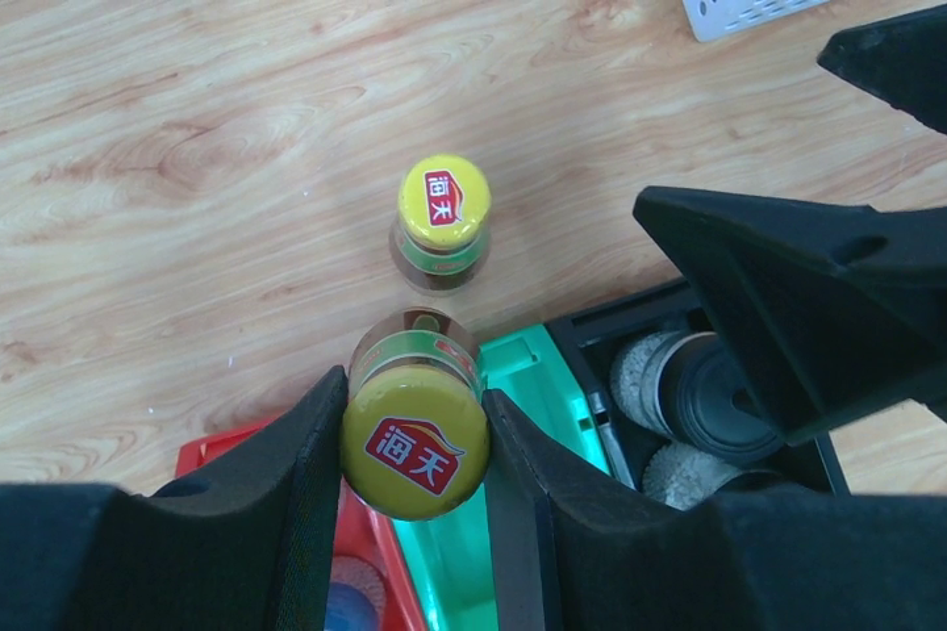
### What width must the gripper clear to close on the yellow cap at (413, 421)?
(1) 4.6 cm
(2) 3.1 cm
(2) 3.1 cm

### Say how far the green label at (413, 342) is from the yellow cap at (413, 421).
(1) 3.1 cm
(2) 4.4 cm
(1) 3.1 cm

